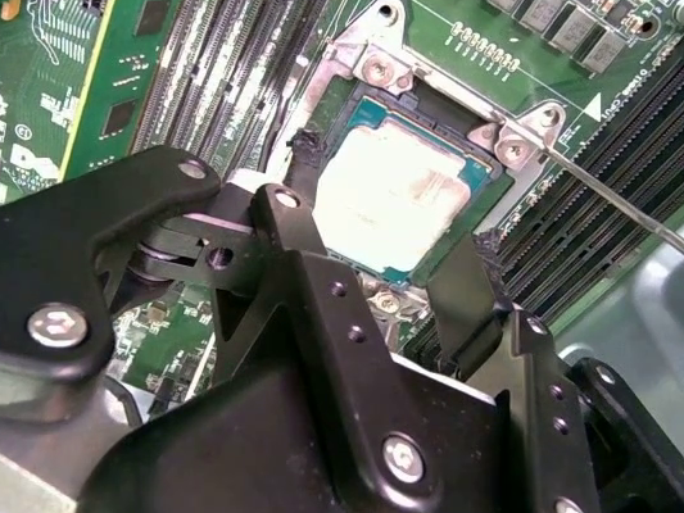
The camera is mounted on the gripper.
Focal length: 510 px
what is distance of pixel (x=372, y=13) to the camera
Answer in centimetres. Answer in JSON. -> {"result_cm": 13.4}
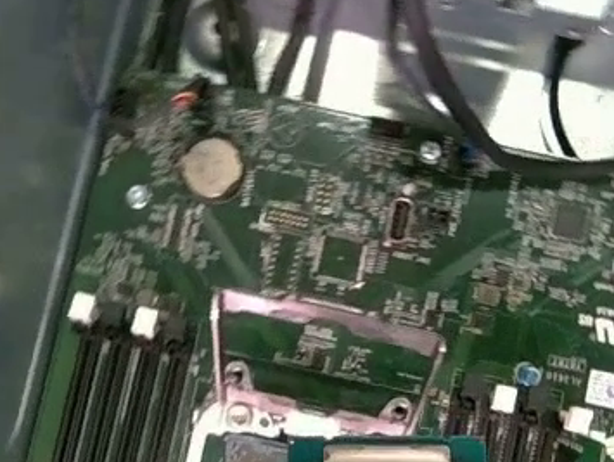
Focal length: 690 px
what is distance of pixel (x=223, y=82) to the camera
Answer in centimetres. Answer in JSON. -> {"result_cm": 25.8}
